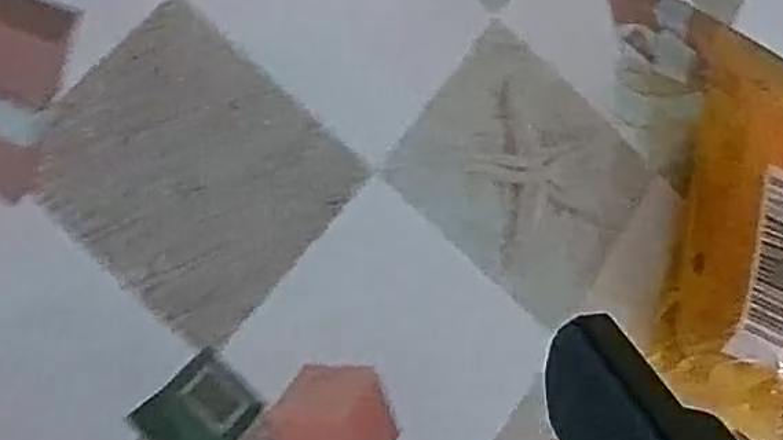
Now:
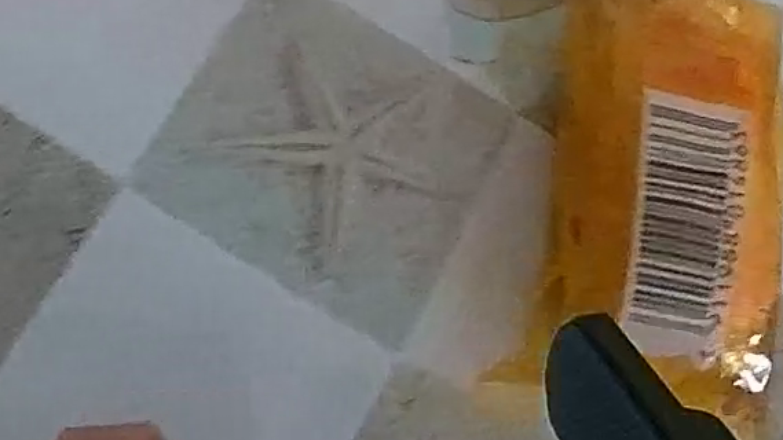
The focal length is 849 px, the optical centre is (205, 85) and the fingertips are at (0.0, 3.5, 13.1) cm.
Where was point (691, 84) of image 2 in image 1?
out of view
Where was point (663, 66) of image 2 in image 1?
[781, 149]
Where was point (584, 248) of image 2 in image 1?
[705, 276]
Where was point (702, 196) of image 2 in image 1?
out of view
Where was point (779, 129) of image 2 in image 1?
out of view
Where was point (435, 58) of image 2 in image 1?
[605, 116]
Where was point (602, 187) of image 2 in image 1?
[728, 230]
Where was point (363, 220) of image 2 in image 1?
[545, 232]
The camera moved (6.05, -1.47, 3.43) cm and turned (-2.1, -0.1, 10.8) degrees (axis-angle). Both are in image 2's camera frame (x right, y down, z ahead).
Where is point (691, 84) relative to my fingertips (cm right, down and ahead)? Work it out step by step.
Match in image 1: out of view, so can't triangulate
Depth by eye ≈ 14.5 cm
Right of the camera ≈ 9.4 cm
Down from the camera ≈ 0.0 cm
Offset = (right, down, depth) - fingertips = (9.4, 0.0, 14.5) - (0.0, 3.5, 13.1) = (9.4, -3.5, 1.4) cm
Between the fingers? no
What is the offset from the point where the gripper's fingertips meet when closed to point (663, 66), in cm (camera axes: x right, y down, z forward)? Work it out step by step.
Match in image 1: (781, 149)
Lens distortion: too large to triangulate
Depth by eye ≈ 14.8 cm
Right of the camera ≈ 8.9 cm
Down from the camera ≈ -0.4 cm
Offset = (right, down, depth) - fingertips = (8.9, -0.4, 14.8) - (0.0, 3.5, 13.1) = (8.9, -3.9, 1.7) cm
Between the fingers? no
